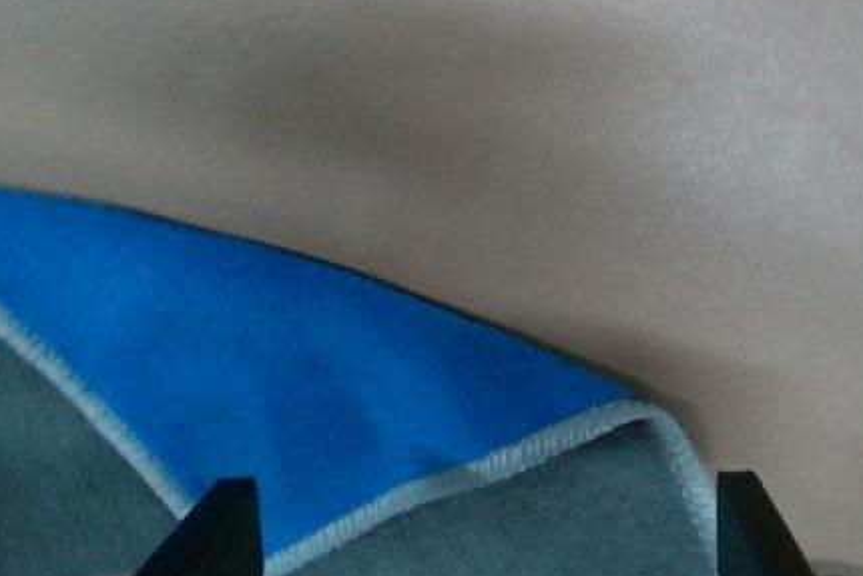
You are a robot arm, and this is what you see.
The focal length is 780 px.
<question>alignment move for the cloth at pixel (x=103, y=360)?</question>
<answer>About 9.4 cm to the left and 1.9 cm up.</answer>
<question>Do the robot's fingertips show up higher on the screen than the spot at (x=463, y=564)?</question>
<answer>Yes.</answer>
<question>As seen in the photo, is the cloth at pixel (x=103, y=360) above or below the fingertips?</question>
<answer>The cloth at pixel (x=103, y=360) appears above the fingertips in the photo.</answer>
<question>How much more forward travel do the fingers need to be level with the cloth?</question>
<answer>Roughly 2.4 cm ahead of the tips.</answer>
